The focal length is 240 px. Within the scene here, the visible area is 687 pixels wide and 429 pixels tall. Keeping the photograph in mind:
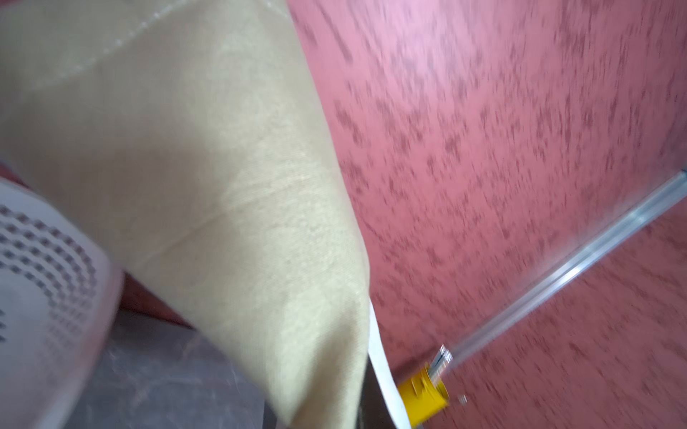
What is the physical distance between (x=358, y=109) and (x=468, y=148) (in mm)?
187

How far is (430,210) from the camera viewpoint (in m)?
0.398

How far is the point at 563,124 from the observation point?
385mm

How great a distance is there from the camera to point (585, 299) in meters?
0.660

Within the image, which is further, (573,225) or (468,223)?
(573,225)

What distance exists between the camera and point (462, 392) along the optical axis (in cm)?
71.7

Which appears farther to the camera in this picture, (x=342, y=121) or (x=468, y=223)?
(x=468, y=223)

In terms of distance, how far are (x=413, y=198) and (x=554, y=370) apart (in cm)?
65.8

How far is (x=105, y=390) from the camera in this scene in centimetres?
23.8

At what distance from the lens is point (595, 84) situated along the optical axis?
14.17 inches

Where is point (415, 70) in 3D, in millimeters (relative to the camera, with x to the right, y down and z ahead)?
(83, -149, 269)

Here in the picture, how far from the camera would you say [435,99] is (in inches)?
11.61

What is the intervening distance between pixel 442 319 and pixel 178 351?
0.586 metres

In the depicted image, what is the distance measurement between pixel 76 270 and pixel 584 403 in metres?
0.979

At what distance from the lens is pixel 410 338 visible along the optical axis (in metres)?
0.634

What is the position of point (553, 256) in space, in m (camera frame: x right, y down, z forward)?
(0.570, 0.111, 0.645)

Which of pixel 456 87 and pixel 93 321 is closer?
pixel 93 321
